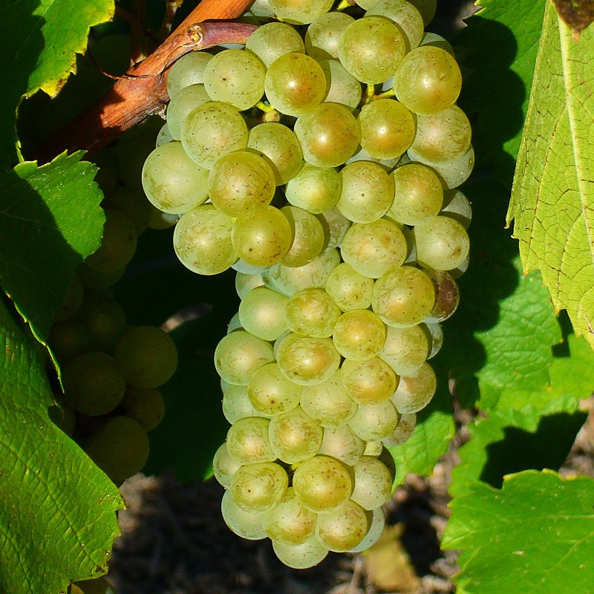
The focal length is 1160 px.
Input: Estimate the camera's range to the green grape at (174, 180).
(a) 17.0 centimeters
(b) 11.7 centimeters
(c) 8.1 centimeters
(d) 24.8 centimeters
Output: d
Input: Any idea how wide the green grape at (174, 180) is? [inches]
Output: 0.6 inches.
